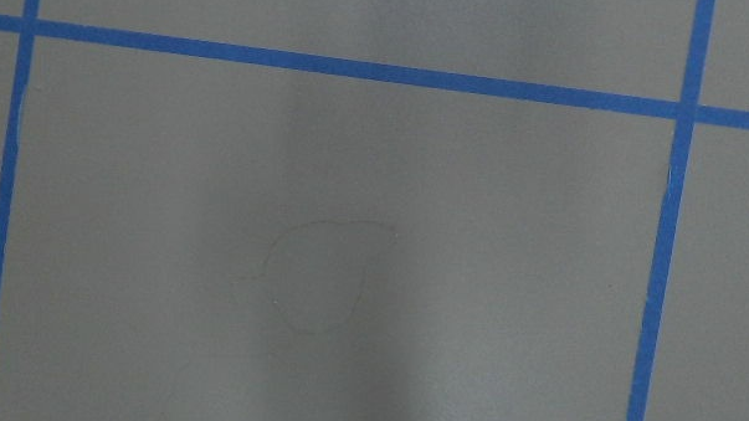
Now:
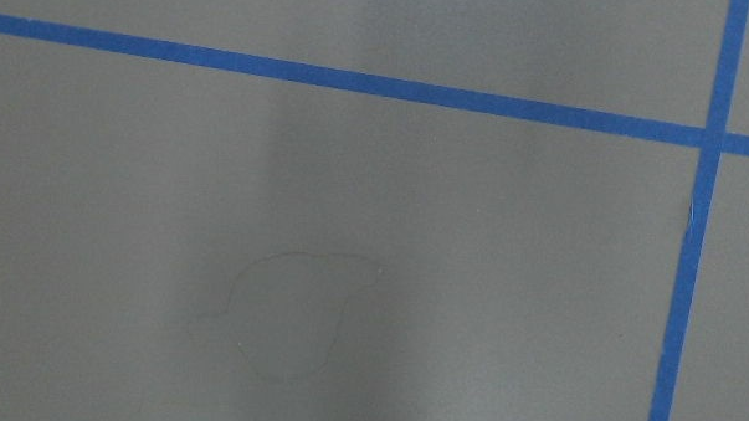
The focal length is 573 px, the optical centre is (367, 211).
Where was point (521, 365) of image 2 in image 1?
[522, 315]
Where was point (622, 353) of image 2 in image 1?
[611, 302]
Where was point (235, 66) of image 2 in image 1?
[265, 60]
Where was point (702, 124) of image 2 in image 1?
[676, 98]
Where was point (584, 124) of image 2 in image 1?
[572, 102]
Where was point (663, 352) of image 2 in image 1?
[647, 300]
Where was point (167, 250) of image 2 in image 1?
[210, 222]
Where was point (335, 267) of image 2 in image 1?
[357, 233]
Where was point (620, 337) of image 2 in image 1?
[608, 288]
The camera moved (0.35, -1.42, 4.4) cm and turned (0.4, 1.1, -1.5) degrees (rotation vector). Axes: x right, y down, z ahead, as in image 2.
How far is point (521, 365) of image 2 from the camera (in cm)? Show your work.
In image 1: (522, 315)
Lens distortion: small
With the camera's turn undone = (522, 315) rotated by (-0.4, -1.1, 1.5) degrees = (508, 322)
Parallax in y = 322 − 365 = -43 px
Pixels from centre = 322 − 211 = 111 px
Depth = (focal length × move down − pixels from centre × move ahead) / parallax = (573 × (-1.42) − 111 × 4.4) / (-43) = (-813.66 − 488.4) / (-43) = -1302.06 / (-43) = 30.3 cm
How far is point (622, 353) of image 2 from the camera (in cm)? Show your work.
In image 1: (611, 302)
Lens distortion: small
With the camera's turn undone = (611, 302) rotated by (-0.4, -1.1, 1.5) degrees = (596, 312)
Parallax in y = 312 − 353 = -41 px
Pixels from centre = 312 − 211 = 101 px
Depth = (focal length × move down − pixels from centre × move ahead) / parallax = (573 × (-1.42) − 101 × 4.4) / (-41) = (-813.66 − 444.4) / (-41) = -1258.06 / (-41) = 30.7 cm
